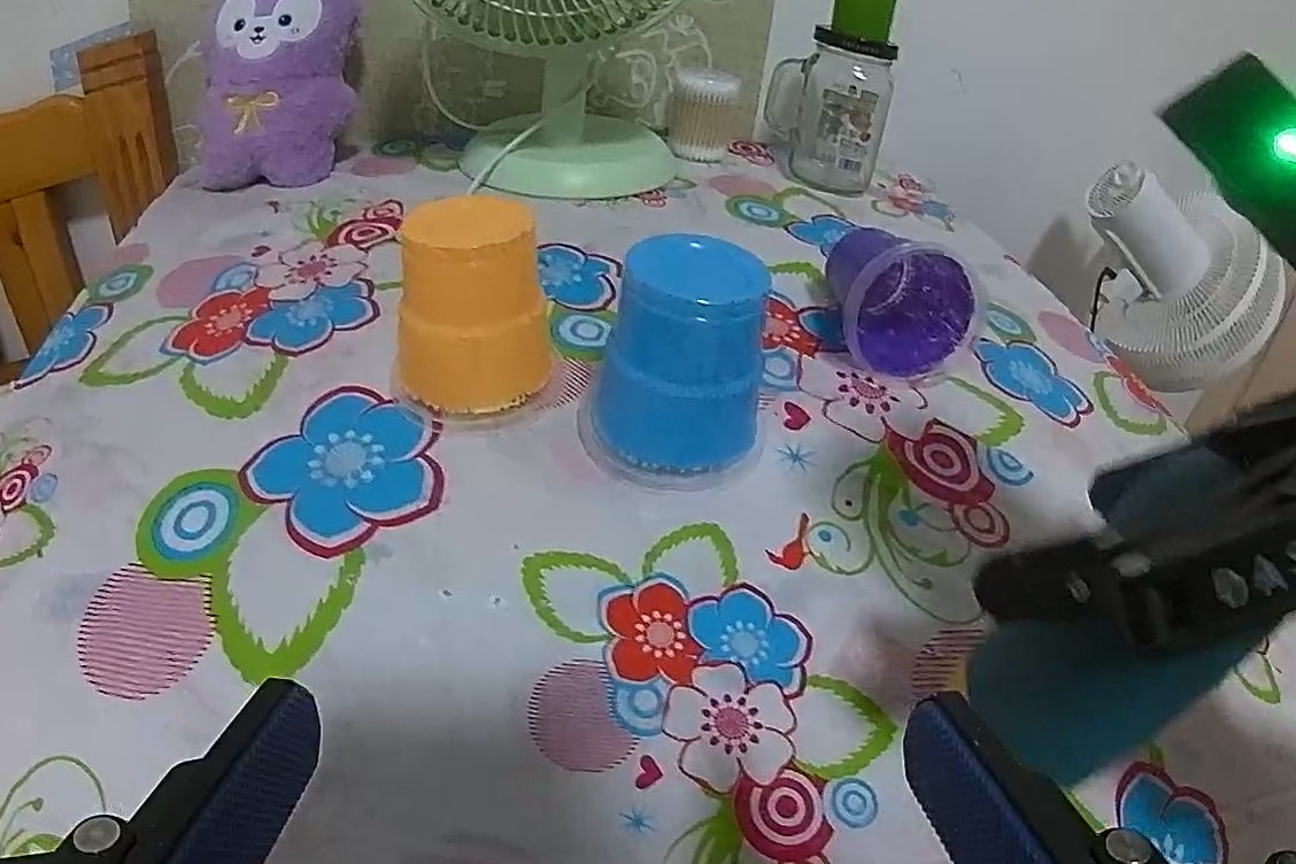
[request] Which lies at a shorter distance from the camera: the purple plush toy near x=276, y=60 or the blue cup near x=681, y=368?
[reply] That would be the blue cup.
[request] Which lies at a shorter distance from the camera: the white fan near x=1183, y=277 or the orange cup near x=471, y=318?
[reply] That would be the orange cup.
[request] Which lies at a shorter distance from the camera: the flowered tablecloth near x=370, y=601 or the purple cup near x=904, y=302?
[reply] That would be the flowered tablecloth.
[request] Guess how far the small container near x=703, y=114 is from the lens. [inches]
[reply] About 21.2 in from the camera.
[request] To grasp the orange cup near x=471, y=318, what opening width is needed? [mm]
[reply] I'd estimate 59 mm.
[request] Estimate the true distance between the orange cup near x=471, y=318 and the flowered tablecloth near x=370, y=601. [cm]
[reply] 11.0 cm
